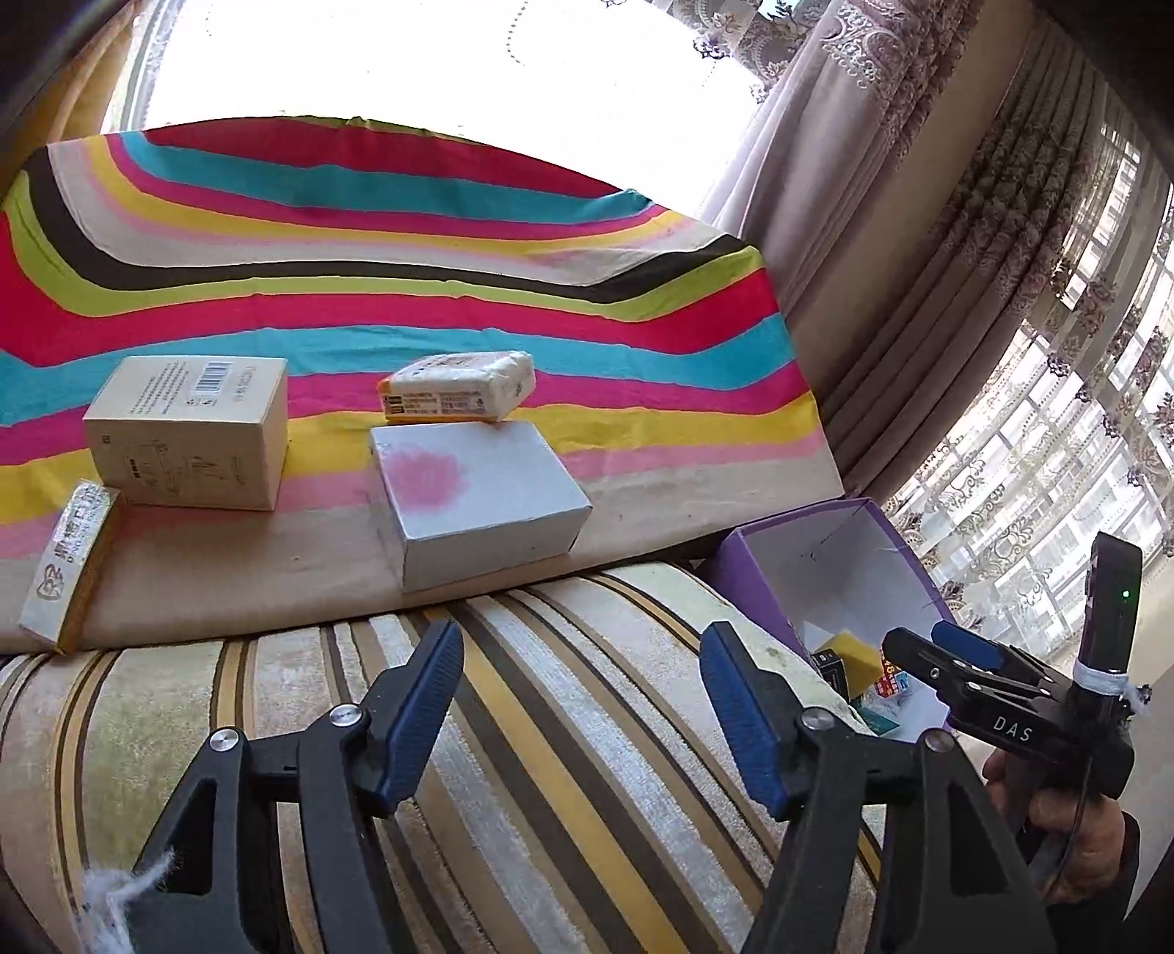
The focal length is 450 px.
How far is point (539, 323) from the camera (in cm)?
41.2
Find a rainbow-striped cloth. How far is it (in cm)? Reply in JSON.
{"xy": [367, 242], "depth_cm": 41.7}
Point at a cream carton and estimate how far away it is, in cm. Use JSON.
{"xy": [191, 433], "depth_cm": 12.7}
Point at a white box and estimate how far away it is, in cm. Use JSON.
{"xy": [478, 499], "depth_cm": 18.4}
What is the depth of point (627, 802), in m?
0.11
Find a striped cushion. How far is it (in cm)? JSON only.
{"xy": [514, 734], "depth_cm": 12.3}
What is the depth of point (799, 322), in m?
0.76
